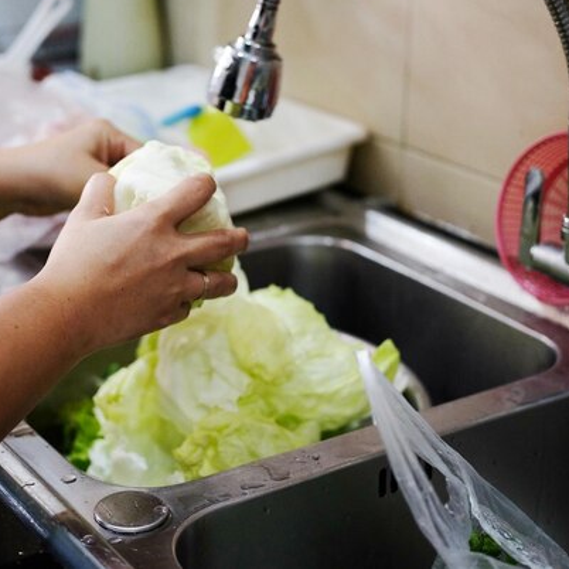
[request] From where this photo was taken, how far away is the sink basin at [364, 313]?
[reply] ~1.666 metres
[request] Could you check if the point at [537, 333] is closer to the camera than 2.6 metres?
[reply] Yep
